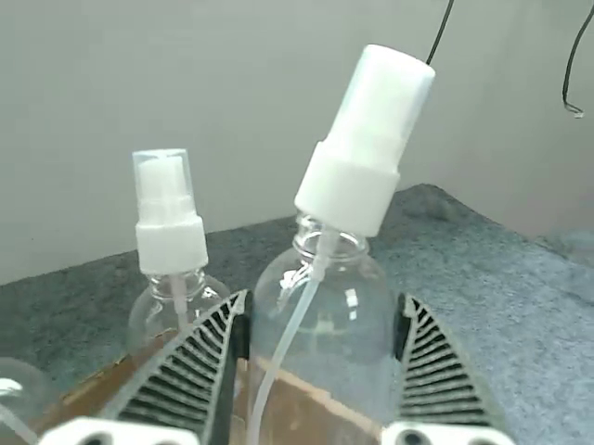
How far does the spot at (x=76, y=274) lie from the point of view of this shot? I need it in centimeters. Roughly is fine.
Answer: It's roughly 34 centimeters from the lens.
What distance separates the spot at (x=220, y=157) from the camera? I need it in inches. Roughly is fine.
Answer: About 13 inches.
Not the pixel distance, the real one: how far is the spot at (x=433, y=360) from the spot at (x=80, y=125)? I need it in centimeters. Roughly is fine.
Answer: Best guess: 28 centimeters.
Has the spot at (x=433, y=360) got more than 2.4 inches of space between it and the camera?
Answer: yes
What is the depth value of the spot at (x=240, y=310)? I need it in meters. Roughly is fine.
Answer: It's roughly 0.11 meters from the lens.
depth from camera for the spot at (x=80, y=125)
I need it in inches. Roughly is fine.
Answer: That's 11 inches.
